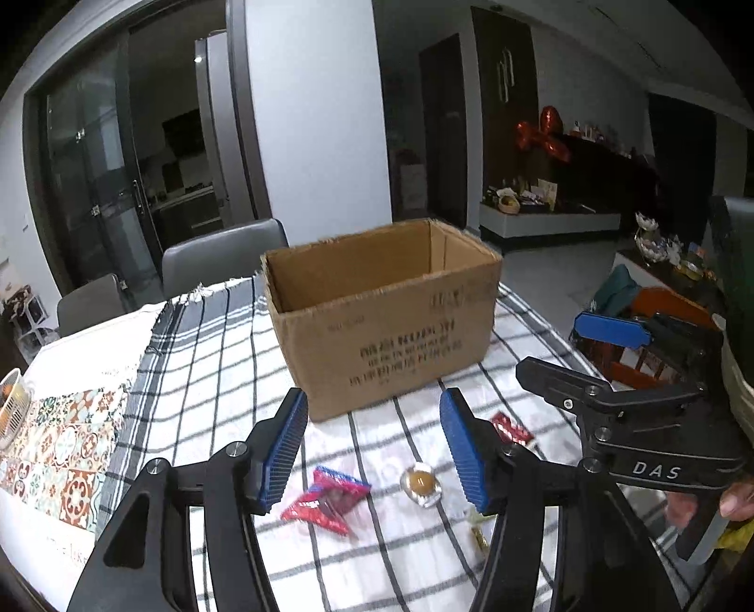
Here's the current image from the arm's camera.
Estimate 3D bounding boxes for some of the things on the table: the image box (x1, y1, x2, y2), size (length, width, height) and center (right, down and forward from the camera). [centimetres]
red candy packet: [281, 466, 371, 536], [6.5, 5.5, 3.3], [-4.1, 17.4, 21.1] cm

